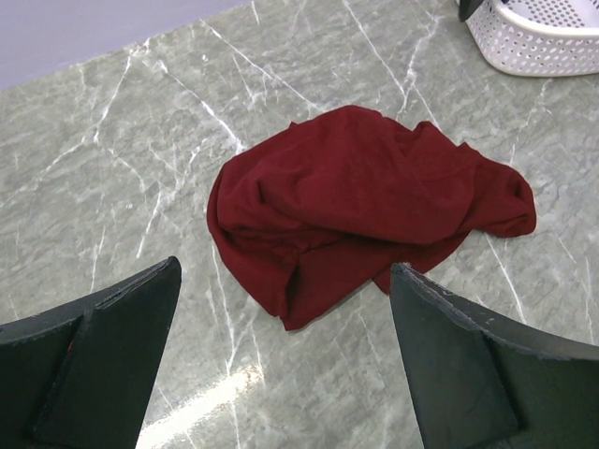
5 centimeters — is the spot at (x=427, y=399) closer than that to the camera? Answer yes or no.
no

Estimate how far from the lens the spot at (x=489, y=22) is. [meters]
0.479 meters

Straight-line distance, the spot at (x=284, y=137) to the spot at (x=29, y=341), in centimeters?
35.1 centimeters

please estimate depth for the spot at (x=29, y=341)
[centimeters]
6.8 centimeters

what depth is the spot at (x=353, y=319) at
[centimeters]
34.9 centimeters

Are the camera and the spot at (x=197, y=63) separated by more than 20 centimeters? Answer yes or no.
yes

